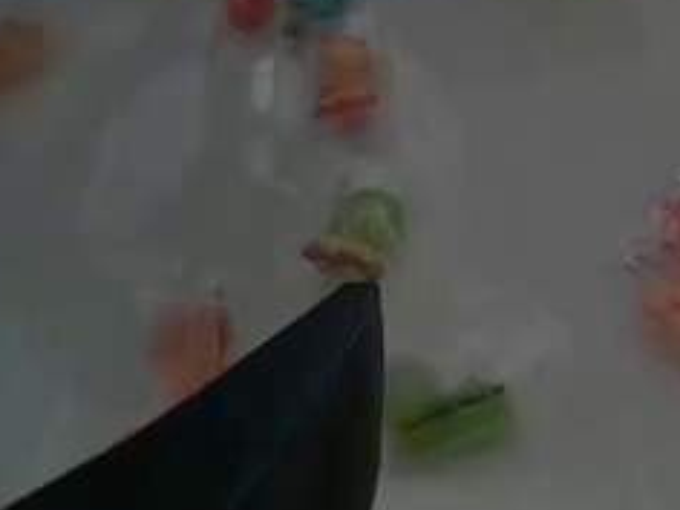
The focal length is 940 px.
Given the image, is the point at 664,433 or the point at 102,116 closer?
the point at 664,433

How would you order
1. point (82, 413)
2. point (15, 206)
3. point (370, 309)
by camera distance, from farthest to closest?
point (15, 206) → point (82, 413) → point (370, 309)

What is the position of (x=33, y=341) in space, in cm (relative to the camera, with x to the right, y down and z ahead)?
(-9.7, 2.7, 31.9)

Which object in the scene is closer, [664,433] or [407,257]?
[664,433]

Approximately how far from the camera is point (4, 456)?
0.290 m

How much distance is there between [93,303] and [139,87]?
0.403 feet

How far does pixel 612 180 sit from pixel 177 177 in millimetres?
163

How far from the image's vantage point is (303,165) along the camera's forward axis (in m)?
0.358

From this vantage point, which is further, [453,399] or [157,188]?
[157,188]

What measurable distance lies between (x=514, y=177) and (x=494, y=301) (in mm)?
60

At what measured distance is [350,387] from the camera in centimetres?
8.4

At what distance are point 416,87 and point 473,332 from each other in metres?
0.130

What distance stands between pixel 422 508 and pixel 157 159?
18.4cm

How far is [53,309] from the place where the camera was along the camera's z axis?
328mm

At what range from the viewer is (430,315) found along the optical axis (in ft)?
0.980

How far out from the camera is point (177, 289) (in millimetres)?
324

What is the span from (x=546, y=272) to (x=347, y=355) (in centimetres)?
22.9

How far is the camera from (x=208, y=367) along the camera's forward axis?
0.285 metres

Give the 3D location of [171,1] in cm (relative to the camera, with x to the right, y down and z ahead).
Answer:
(-8.1, -12.4, 45.9)

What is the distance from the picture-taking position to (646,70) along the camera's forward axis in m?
0.368

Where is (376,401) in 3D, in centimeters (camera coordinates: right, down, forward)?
(0.4, 1.5, 9.7)

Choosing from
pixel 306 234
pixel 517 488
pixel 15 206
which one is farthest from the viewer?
pixel 15 206

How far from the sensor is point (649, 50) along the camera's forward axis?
0.377m
